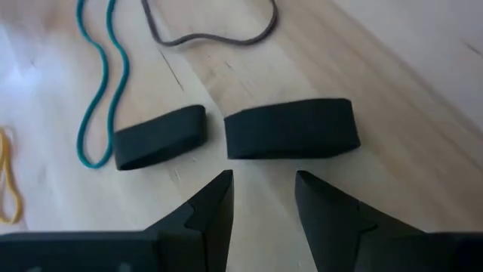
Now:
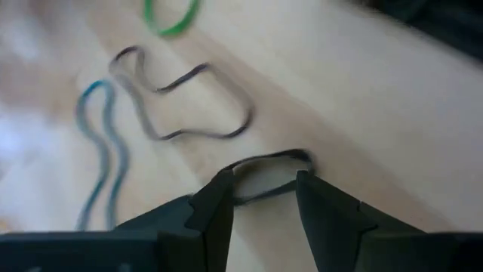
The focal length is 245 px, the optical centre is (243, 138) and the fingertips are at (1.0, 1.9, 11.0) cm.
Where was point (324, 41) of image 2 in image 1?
out of view
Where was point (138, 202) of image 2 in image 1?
[139, 113]
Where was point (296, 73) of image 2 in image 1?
out of view
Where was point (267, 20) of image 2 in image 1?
out of view
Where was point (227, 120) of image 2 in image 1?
[248, 22]
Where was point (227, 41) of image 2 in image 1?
out of view
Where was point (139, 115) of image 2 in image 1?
[146, 14]
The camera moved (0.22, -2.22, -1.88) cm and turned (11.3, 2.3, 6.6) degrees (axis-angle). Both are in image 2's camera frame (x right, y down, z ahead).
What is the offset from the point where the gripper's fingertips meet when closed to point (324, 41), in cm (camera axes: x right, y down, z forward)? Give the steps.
Match in image 1: out of view, so can't triangulate
Estimated depth ~ 14.1 cm
Right of the camera = (x - centre x) * depth / focal length = (324 - 243) * 14.1 / 245 = 4.7 cm
Down from the camera = (y - centre y) * depth / focal length = (41 - 138) * 14.1 / 245 = -5.6 cm
From the fingertips = (right, down, depth) - fingertips = (4.7, -5.6, 14.1) - (1.0, 1.9, 11.0) = (3.7, -7.5, 3.1) cm
If I closed now, would that point be between the fingertips? no
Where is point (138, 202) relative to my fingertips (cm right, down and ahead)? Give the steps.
Match in image 1: (139, 113)
Lens distortion: small
Corrected for the turn = (139, 113) rotated by (-11.3, -2.3, -6.6) degrees = (127, 174)
Parallax in y = 174 - 202 = -28 px
Pixels from centre = 174 - 138 = 36 px
Depth = (focal length * move down - pixels from centre * move ahead) / parallax = (245 * (-2.22) - 36 * (-1.88)) / (-28) = (-543.9 - (-67.68)) / (-28) = -476.22 / (-28) = 17.0 cm
Right of the camera = (x - centre x) * depth / focal length = (138 - 243) * 17.0 / 245 = -7.3 cm
Down from the camera = (y - centre y) * depth / focal length = (202 - 138) * 17.0 / 245 = 4.4 cm
From the fingertips = (right, down, depth) - fingertips = (-7.3, 4.4, 17.0) - (1.0, 1.9, 11.0) = (-8.3, 2.5, 6.0) cm
If I closed now, would that point be between the fingertips? no
